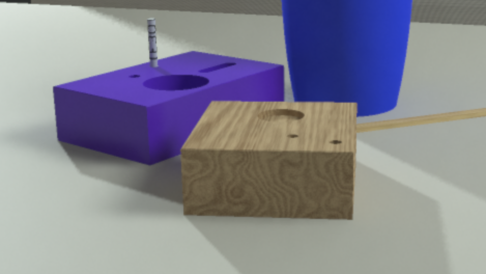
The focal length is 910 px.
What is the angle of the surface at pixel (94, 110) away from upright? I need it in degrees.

0

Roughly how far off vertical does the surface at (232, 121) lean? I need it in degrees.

90

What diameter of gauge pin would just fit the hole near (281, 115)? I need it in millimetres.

26

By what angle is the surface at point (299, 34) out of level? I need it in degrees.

86

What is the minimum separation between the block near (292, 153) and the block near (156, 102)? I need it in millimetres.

21

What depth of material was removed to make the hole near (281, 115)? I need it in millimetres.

4

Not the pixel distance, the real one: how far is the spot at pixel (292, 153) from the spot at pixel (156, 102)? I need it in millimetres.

121

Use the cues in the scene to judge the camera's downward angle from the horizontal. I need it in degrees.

17

